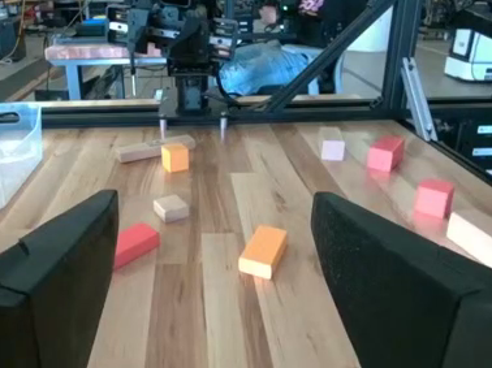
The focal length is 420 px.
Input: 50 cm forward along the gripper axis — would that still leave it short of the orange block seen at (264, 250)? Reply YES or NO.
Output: NO.
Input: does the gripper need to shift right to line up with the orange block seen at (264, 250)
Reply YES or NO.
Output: YES.
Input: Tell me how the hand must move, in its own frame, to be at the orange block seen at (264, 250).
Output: Right by 6.1 cm / down by 16.8 cm / forward by 22.6 cm.
